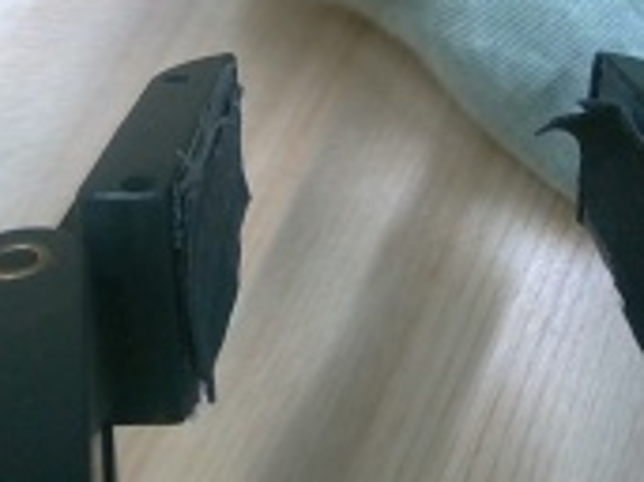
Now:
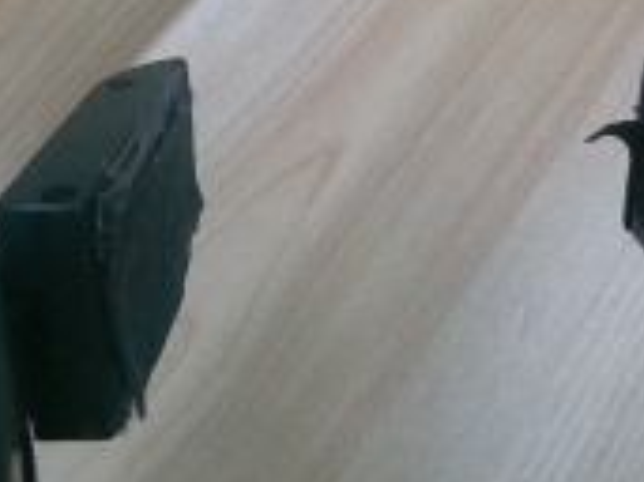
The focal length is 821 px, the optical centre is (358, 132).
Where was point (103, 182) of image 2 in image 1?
on the gripper
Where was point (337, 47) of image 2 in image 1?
out of view
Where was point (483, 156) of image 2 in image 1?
out of view
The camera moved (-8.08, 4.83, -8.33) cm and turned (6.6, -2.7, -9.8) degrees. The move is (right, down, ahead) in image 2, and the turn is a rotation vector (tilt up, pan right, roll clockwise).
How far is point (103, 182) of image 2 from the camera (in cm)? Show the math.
Same point in image 1: it moves with the camera, so can't triangulate
Estimated depth ≈ 7.8 cm
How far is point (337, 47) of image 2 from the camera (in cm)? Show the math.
Same point in image 1: out of view, so can't triangulate
Estimated depth ≈ 19.7 cm
